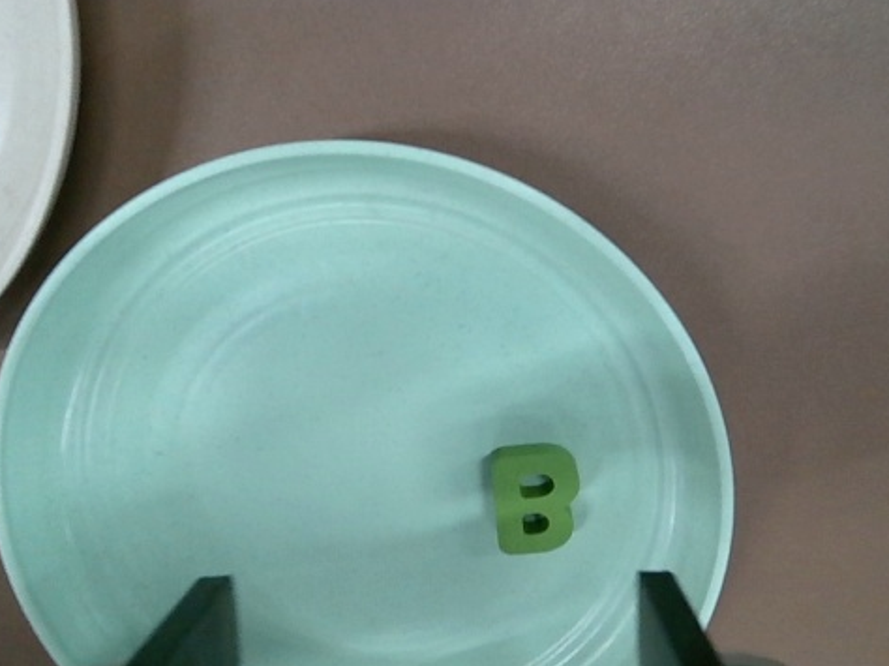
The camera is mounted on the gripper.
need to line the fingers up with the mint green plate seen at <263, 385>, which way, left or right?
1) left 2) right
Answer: 1
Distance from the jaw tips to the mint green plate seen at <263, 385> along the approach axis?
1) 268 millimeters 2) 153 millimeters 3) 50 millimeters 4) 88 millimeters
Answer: 3
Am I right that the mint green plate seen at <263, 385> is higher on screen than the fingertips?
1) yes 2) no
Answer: 1
